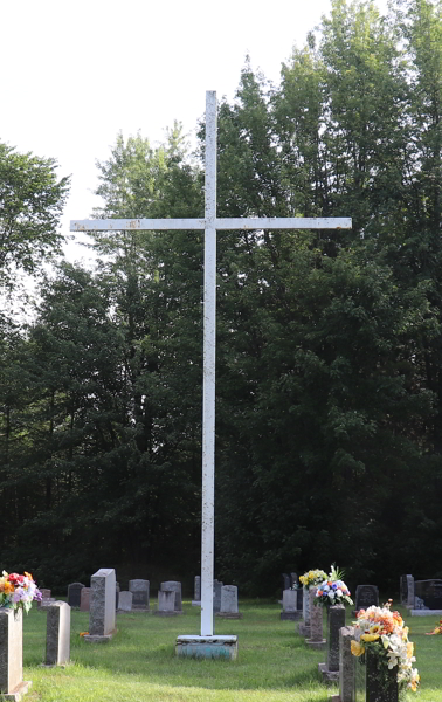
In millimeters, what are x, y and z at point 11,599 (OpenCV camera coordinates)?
(-1937, 2293, 7395)

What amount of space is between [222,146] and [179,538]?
13.5 metres

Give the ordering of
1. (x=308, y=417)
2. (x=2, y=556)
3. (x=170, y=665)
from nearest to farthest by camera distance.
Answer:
(x=170, y=665), (x=308, y=417), (x=2, y=556)

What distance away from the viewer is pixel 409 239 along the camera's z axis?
67.8ft

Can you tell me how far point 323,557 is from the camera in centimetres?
2014

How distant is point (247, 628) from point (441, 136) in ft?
45.8

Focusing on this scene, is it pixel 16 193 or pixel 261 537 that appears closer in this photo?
pixel 261 537

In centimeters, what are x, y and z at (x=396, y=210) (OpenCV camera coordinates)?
(479, -383, 2181)

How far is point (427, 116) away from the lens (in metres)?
22.3

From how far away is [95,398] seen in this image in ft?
91.1

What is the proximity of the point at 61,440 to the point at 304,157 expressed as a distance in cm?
1182

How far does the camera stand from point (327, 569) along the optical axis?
20.2m

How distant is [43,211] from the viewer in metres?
28.4

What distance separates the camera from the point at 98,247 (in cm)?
2944

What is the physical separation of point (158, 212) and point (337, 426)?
32.5 ft

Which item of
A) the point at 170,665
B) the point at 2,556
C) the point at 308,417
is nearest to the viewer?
the point at 170,665

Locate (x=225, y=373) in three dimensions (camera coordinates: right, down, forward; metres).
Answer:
(0.12, 0.65, 22.70)

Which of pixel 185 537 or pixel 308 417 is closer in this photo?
pixel 308 417

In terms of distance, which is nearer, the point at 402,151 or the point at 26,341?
the point at 402,151

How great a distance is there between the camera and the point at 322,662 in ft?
28.0

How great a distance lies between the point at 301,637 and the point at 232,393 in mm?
11468

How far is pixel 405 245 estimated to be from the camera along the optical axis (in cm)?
2148

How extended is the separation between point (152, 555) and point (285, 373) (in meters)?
10.3
